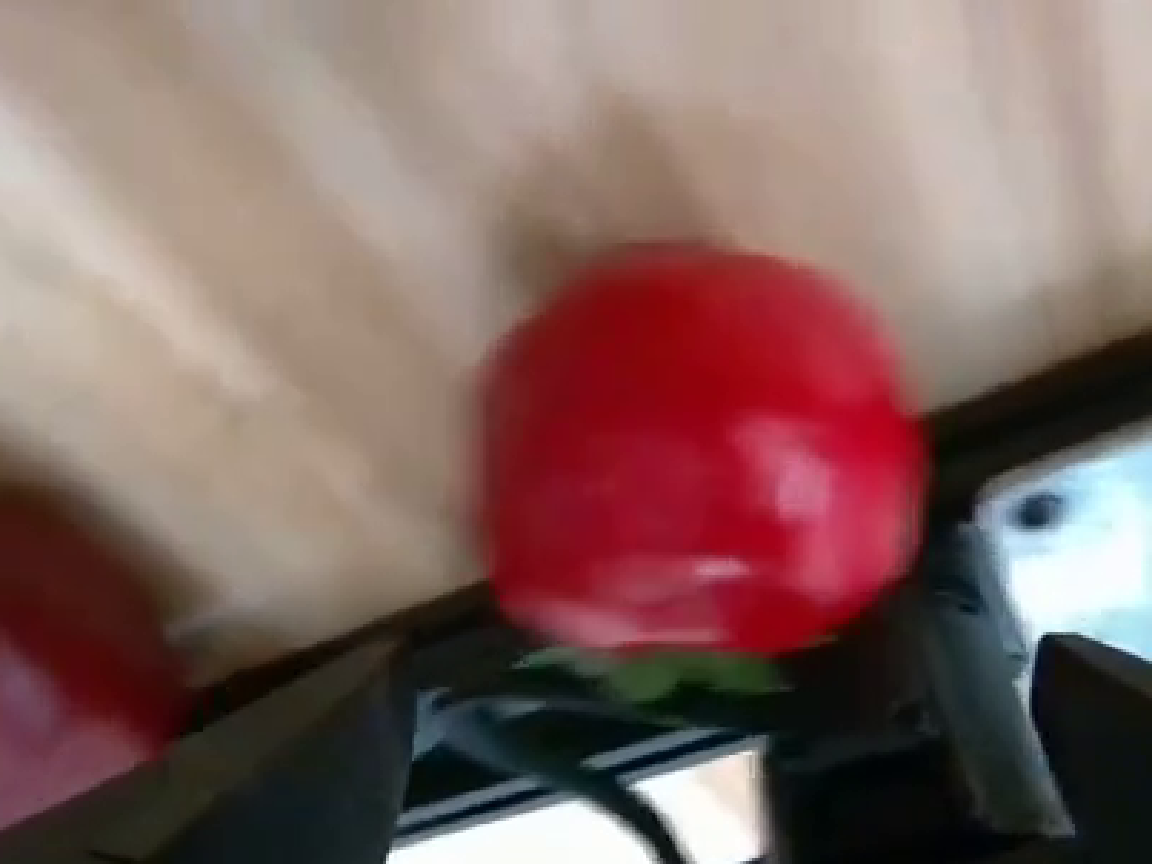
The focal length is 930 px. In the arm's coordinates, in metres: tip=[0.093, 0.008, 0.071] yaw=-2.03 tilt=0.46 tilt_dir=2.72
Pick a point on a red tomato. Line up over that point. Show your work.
Red tomato: pixel (704, 484)
Spot straight below the gripper: (707, 286)
Offset right in the image: about -0.004 m
Offset up in the image: about 0.007 m (as if seen from straight overhead; perspective puts the point's pixel below the landing spot)
Image right, in the arm's axes = (cos(yaw), sin(yaw)) = (cos(-2.03), sin(-2.03)) = (-0.443, -0.896)
Image up, in the arm's axes = (-sin(yaw), cos(yaw)) = (0.896, -0.443)
Move = offset right * image right + offset up * image up = -0.004 * (-0.443, -0.896) + 0.007 * (0.896, -0.443) = (0.008, 0.000) m
Target = tip + move = (0.093, 0.008) + (0.008, 0.000) = (0.101, 0.008) m
Length of the move = sqrt(0.008^2 + 0.000^2) = 0.008 m
Lined up before moving (within 0.02 m)? 0.008 < 0.02, so yes
